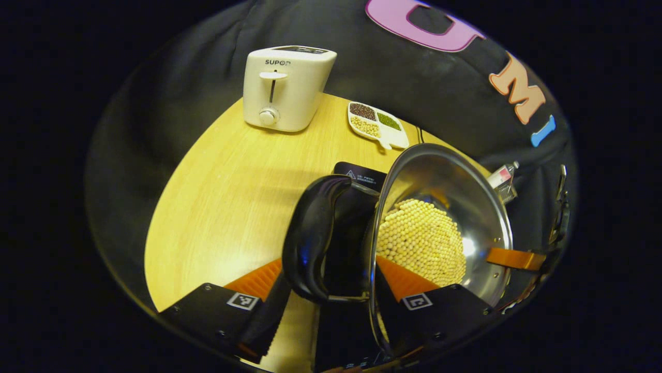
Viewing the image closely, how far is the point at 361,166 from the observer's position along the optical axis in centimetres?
19.4

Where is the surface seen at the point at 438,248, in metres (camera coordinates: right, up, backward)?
(0.140, -0.086, -0.171)

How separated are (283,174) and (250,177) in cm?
4.4

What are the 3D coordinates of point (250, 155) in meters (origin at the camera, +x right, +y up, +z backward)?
(-0.112, 0.055, -0.207)

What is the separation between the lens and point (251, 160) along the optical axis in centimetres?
20.3

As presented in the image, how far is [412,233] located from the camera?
0.175 metres

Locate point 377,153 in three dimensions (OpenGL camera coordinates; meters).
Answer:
(0.086, 0.079, -0.293)

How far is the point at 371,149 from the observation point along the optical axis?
0.293 m

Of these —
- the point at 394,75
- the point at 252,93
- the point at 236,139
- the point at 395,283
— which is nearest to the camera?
the point at 395,283

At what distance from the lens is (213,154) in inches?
7.41

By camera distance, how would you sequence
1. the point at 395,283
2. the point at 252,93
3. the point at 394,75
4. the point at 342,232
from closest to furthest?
the point at 395,283
the point at 342,232
the point at 252,93
the point at 394,75

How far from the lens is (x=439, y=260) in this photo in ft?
0.528

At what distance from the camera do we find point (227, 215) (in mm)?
156

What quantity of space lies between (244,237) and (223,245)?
0.027 meters

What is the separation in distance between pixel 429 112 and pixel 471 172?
1.103 ft

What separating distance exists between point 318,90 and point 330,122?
0.099 m

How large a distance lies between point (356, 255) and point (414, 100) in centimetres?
46.8

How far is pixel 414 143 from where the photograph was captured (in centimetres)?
37.0

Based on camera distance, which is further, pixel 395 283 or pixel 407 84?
pixel 407 84

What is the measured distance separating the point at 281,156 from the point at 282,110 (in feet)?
0.252

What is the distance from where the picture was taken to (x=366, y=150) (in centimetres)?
28.7

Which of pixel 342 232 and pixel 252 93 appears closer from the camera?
pixel 342 232

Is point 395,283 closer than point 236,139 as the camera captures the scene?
Yes
